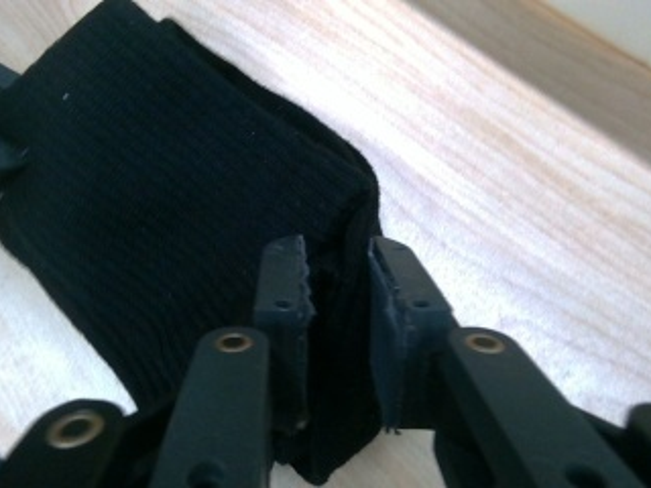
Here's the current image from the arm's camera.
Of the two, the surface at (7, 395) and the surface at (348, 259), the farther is the surface at (7, 395).
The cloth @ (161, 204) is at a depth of 11.0 cm.
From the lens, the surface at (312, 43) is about 14.7 cm away.
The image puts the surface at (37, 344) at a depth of 13.3 cm.
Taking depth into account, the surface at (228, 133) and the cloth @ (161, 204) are 2.5 cm apart.
